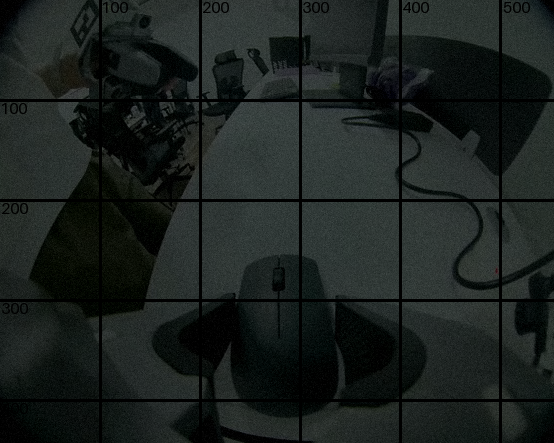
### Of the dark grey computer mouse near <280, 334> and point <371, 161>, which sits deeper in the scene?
point <371, 161>

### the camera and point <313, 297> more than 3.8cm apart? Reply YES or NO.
YES

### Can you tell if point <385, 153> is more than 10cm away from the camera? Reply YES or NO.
YES

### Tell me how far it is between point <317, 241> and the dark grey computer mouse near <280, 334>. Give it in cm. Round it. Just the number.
8

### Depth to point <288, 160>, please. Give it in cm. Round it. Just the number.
20

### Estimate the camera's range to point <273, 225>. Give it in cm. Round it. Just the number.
15

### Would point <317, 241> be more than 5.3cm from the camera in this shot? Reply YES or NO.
YES

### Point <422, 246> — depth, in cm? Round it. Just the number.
11

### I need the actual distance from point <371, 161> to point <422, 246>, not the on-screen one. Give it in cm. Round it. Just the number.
13

